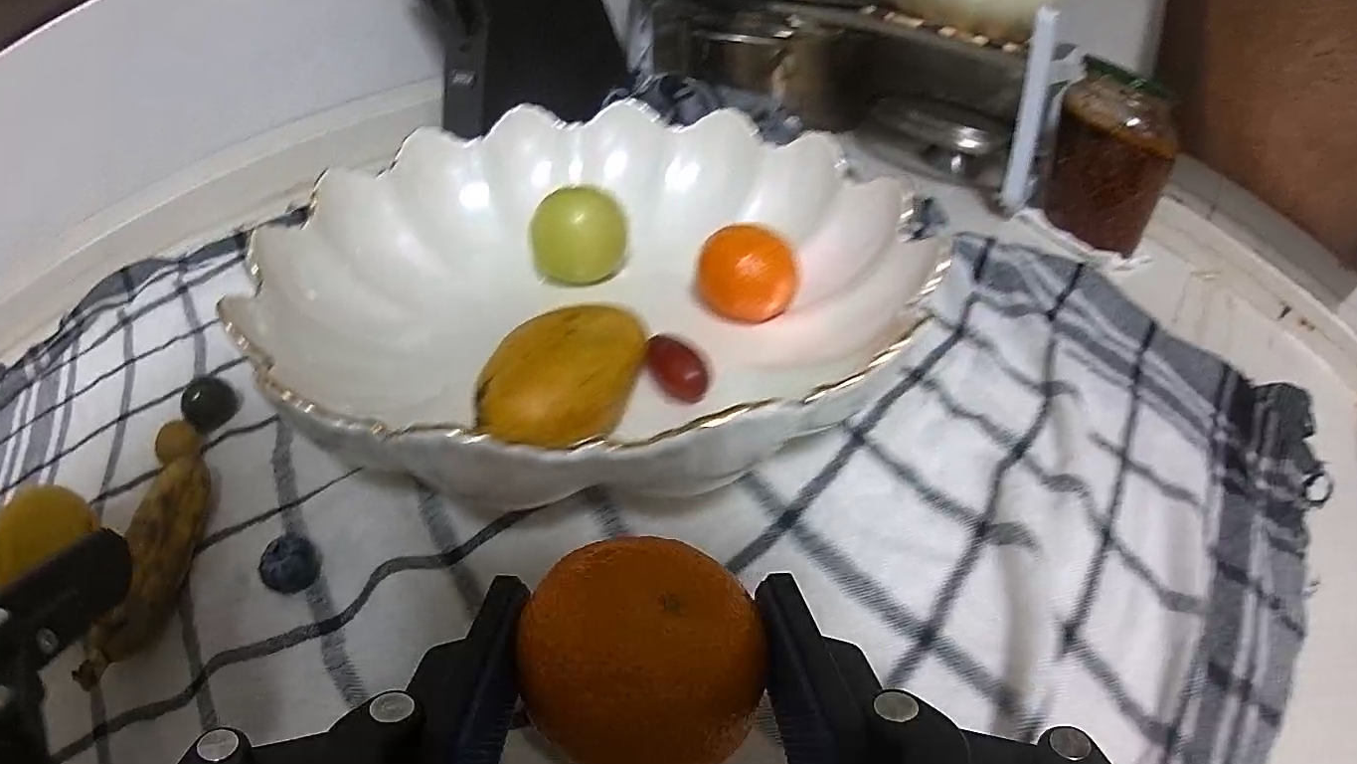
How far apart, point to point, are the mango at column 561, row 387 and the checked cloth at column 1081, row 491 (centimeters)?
~19.9 cm.
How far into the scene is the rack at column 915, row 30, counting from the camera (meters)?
~0.349 m.
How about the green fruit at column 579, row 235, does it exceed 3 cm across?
Yes.
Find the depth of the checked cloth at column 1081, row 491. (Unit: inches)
~7.6 in.
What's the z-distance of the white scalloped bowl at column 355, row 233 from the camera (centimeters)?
~27.2 cm.
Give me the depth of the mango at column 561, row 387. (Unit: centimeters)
~18.5 cm.
